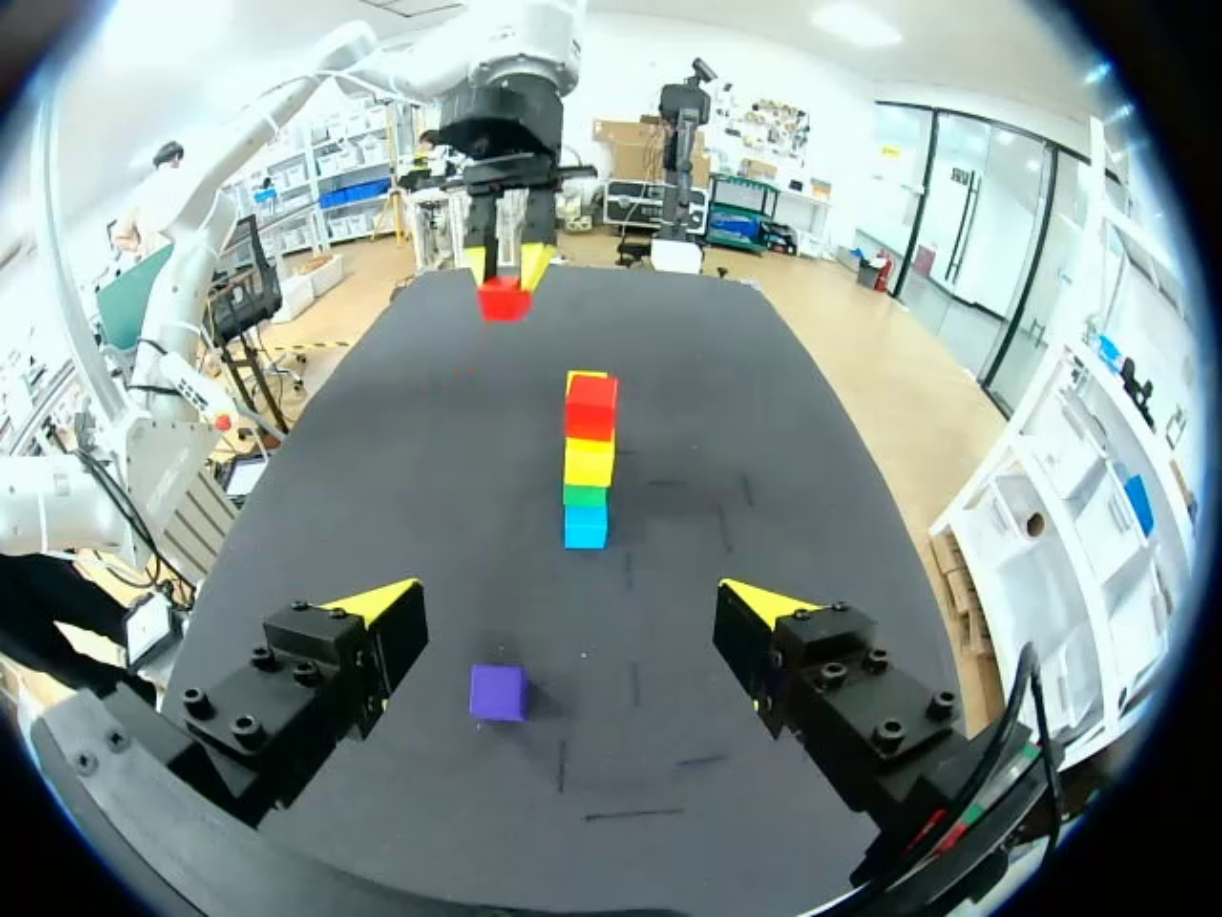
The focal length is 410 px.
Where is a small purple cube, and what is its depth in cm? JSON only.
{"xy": [499, 686], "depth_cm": 19.8}
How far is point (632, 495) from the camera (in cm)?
34.1
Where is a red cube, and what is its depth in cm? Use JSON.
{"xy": [592, 400], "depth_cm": 24.3}
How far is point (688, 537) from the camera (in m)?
0.31
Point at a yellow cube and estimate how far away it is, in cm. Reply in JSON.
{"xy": [587, 457], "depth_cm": 25.8}
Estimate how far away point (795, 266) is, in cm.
329.9
